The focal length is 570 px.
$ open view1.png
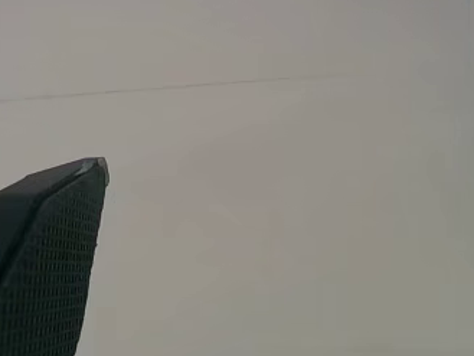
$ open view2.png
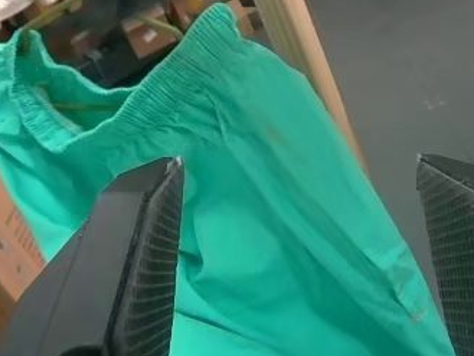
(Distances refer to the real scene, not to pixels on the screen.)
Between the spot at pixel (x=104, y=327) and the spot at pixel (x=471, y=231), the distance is 52 mm.
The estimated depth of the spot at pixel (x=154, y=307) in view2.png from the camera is 78 mm.
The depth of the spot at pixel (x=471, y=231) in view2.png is 82 mm.
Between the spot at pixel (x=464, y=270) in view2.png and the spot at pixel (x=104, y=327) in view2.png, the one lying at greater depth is the spot at pixel (x=464, y=270) in view2.png.
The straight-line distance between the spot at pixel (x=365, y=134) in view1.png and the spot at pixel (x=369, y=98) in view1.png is 35 mm.
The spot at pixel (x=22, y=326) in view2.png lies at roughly 66 mm from the camera.
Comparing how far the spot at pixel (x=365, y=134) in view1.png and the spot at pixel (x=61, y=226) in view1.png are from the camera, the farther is the spot at pixel (x=365, y=134) in view1.png.
